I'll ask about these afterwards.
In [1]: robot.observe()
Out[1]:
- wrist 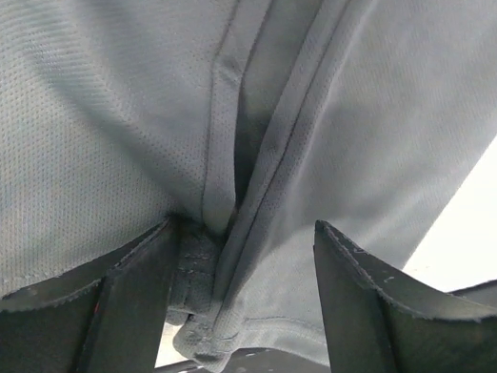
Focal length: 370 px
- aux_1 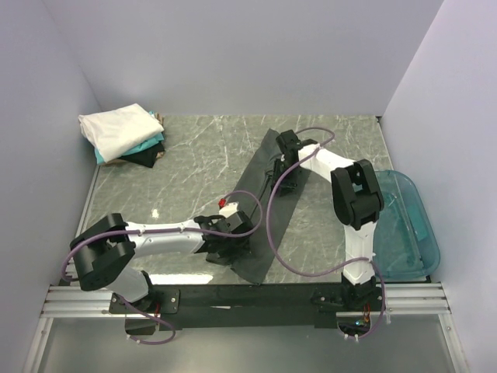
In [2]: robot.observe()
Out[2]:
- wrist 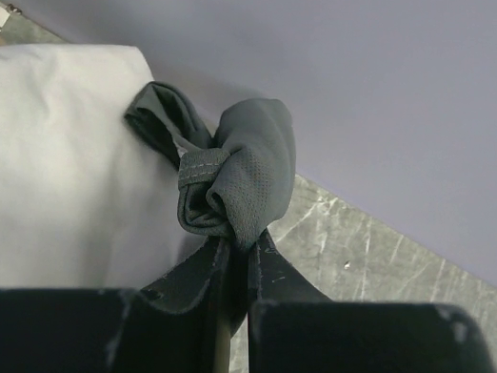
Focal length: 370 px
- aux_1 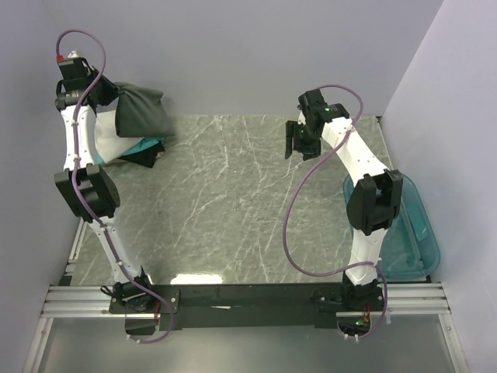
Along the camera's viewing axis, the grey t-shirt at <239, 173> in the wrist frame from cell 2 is 5.3 inches out.
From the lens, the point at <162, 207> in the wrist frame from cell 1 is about 5.9 inches away.
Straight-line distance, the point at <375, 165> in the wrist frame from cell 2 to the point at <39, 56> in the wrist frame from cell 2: 13.8 inches.
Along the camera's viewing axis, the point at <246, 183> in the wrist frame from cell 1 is 6.0 inches out.
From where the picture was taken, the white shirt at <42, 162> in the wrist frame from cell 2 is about 10.0 inches away.
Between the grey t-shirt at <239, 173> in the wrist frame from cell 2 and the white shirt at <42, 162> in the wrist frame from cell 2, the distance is 7.1 inches.
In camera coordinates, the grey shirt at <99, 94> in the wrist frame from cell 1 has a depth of 4.7 inches.
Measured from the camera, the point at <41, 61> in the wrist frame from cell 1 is 4.5 inches away.
